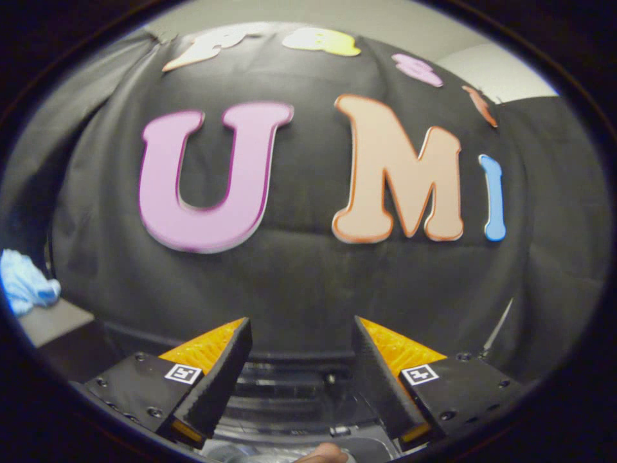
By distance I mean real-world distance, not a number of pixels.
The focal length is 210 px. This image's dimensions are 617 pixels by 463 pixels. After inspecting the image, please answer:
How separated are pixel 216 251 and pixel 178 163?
20.0 centimetres

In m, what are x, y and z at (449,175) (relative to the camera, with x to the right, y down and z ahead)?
(0.311, -0.145, 0.375)

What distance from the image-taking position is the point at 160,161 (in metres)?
0.30

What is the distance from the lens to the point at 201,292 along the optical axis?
1.067ft

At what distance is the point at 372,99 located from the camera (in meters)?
0.35

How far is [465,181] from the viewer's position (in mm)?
386

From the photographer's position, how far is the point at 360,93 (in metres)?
0.35

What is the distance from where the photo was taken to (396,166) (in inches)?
13.88

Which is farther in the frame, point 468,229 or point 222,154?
point 468,229

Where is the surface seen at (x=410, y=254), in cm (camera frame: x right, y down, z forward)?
(19.5, 5.0, 36.7)

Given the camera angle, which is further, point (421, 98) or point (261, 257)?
point (421, 98)

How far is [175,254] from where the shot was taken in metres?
0.32

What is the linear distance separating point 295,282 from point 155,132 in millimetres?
445

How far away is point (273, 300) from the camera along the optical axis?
34.1 centimetres

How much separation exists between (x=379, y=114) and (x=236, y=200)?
0.34 m

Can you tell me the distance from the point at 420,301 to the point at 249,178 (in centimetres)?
42.9

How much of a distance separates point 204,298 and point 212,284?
3.8 cm

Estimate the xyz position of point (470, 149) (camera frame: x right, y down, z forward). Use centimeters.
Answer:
(43.3, -25.9, 39.5)

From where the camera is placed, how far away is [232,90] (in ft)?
1.02

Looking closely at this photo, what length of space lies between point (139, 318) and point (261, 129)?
1.660 ft
